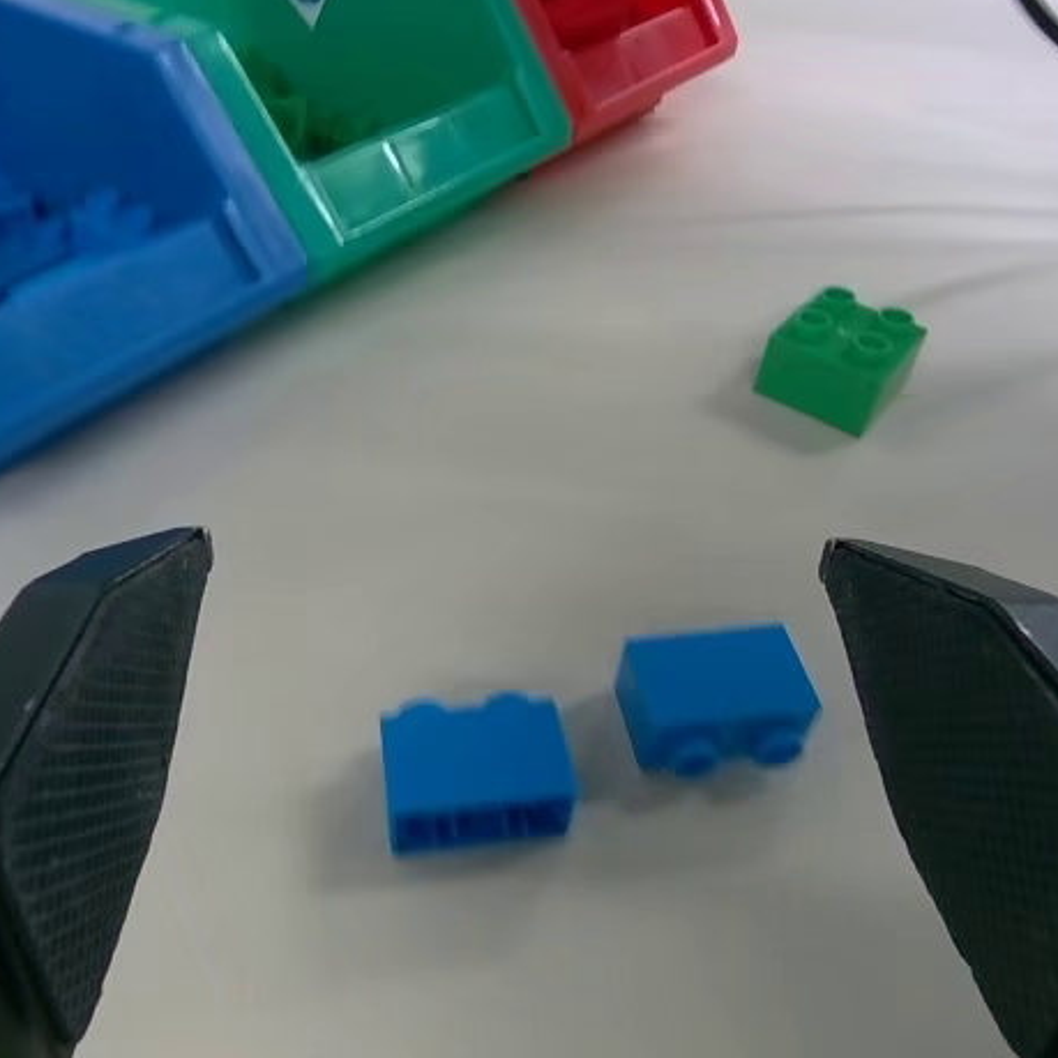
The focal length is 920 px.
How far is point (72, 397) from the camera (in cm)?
20.3
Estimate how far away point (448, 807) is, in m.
0.146
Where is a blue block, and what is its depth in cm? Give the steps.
Pixel: (478, 775)
Edge pixels: (385, 781), (570, 759)
Span in pixels = sqrt((570 - 385)^2 + (781 - 759)^2) = 186 px
Actual span ≈ 3.1 cm
Depth = focal length * actual span / span in pixels = 920 * 3.1 / 186 = 15.3 cm
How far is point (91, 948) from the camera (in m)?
0.070
